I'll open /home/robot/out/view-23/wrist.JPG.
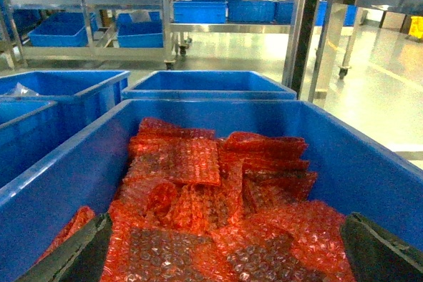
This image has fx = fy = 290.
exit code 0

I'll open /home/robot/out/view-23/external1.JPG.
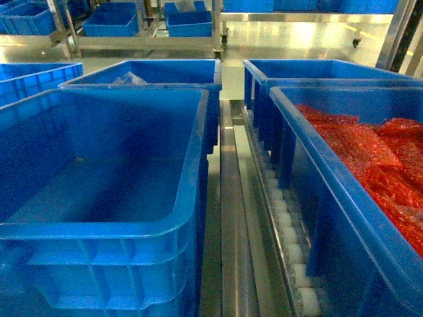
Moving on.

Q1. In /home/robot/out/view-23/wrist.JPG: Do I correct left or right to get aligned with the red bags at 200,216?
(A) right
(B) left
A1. (B)

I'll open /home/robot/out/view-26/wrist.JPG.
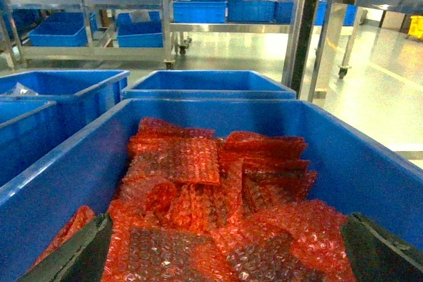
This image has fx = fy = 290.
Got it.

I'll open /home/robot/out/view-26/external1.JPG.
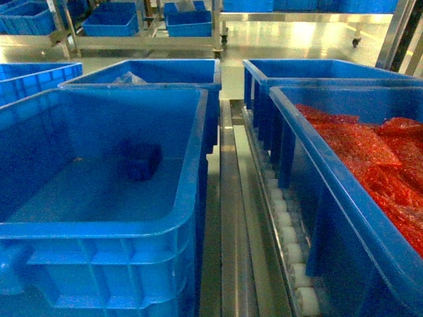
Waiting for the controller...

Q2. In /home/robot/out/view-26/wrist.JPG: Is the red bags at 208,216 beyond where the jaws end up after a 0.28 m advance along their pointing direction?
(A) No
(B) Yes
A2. (A)

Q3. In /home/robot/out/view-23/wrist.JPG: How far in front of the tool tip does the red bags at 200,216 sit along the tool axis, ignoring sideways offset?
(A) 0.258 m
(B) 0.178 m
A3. (B)

